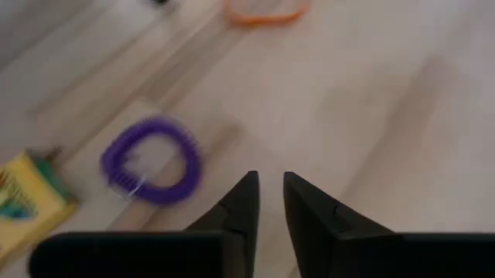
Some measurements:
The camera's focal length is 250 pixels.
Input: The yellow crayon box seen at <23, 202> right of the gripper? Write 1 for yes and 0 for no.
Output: 0
